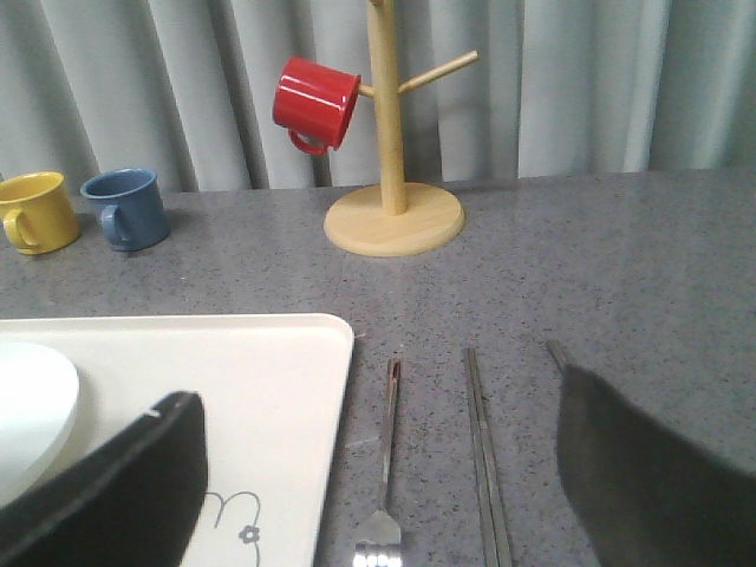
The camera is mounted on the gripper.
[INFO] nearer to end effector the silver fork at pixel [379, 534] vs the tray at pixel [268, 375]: the silver fork
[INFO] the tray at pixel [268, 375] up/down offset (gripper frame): down 6.1 inches
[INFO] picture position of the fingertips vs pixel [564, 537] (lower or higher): higher
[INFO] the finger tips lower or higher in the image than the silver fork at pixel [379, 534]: higher
